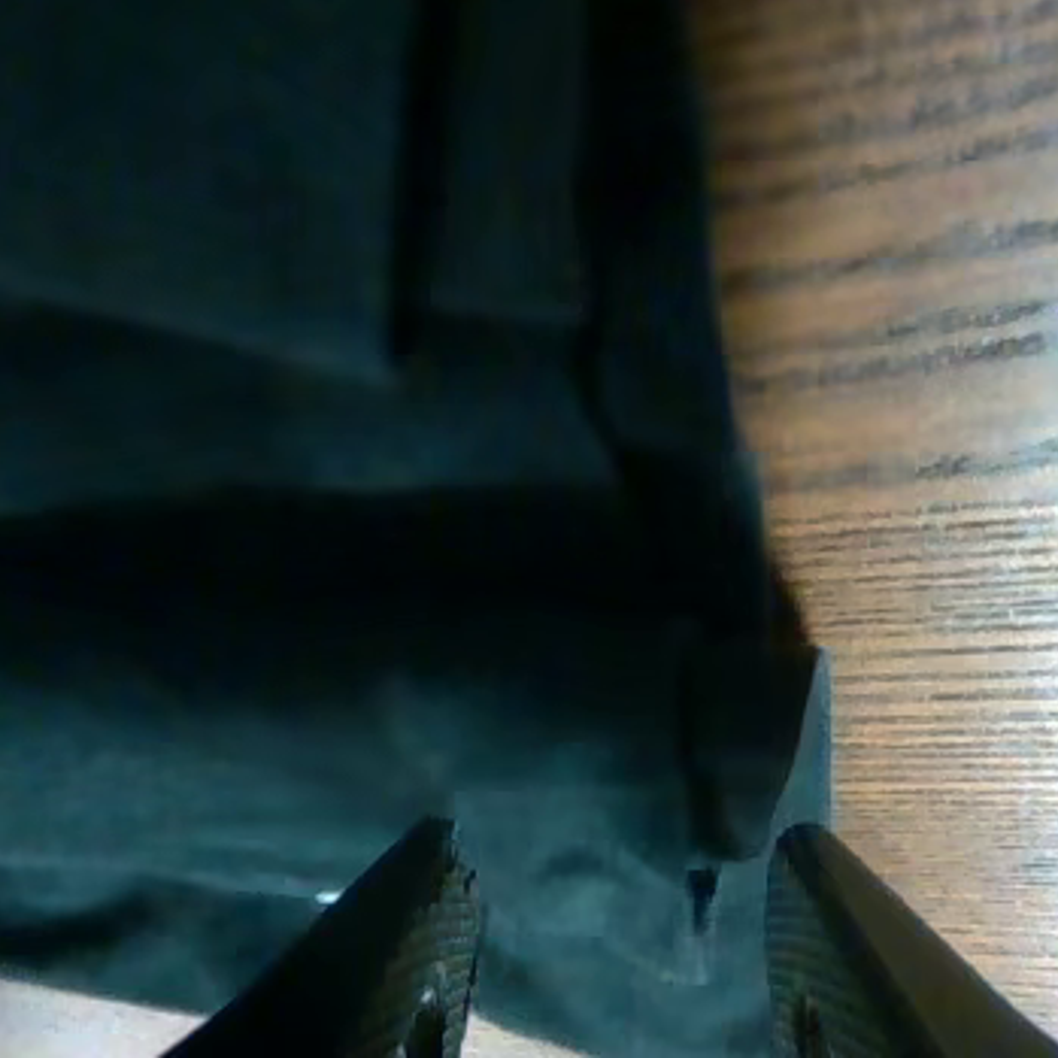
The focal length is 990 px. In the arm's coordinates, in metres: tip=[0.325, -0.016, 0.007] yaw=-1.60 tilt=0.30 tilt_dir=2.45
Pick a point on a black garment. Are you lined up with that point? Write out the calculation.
Black garment: pixel (210, 553)
Going straight down, the gripper lands at: (620, 840)
Gap right in the picture ≈ -0.045 m
Gap up in the picture ≈ 0.022 m
Picture right, in the arm's axes = (cos(yaw), sin(yaw)) = (cos(-1.60), sin(-1.60)) = (-0.029, -1.000)
Picture up, in the arm's axes = (-sin(yaw), cos(yaw)) = (1.000, -0.029)
Move = gap right * picture right + gap up * picture up = -0.045 * (-0.029, -1.000) + 0.022 * (1.000, -0.029) = (0.023, 0.044) m
New position = tip + move = (0.325, -0.016) + (0.023, 0.044) = (0.348, 0.028) m
Length of the move = sqrt(0.023^2 + 0.044^2) = 0.050 m
Lined up (within 0.02 m)? 0.050 >= 0.02, so no
